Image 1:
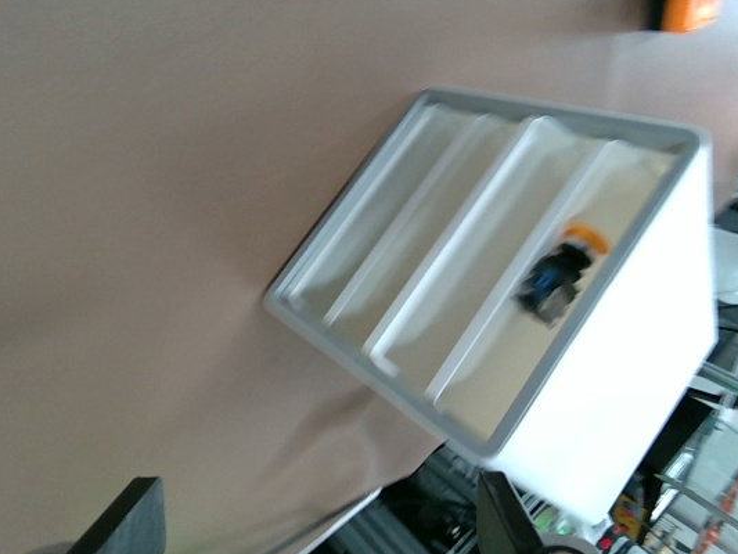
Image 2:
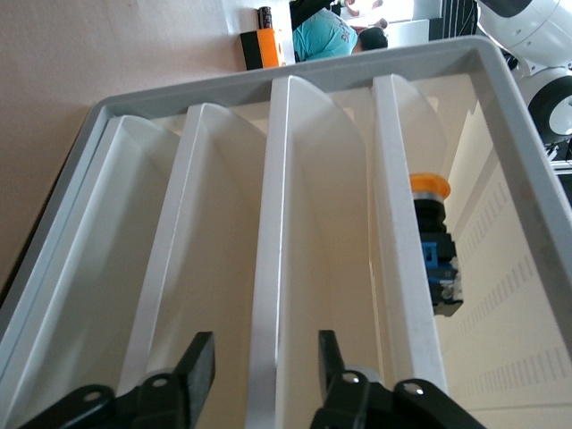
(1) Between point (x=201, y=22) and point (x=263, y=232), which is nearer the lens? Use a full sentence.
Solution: In this photo, of point (x=263, y=232) and point (x=201, y=22), the one closer to the camera is point (x=263, y=232).
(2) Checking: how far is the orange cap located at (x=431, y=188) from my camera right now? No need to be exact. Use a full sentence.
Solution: The camera is separated from the orange cap located at (x=431, y=188) by 20 centimetres.
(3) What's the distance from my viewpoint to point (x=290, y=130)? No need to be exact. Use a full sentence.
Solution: The distance from the camera to point (x=290, y=130) is 23 centimetres.
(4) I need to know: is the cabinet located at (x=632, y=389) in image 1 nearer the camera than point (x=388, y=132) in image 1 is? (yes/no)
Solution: yes
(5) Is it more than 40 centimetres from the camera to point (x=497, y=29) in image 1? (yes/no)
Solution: yes
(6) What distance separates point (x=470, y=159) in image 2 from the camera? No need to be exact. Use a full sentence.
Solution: Point (x=470, y=159) in image 2 appears at a camera distance of 23 centimetres.
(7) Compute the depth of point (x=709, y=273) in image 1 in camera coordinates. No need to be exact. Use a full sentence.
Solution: From where the picture was taken, point (x=709, y=273) in image 1 is about 49 centimetres away.
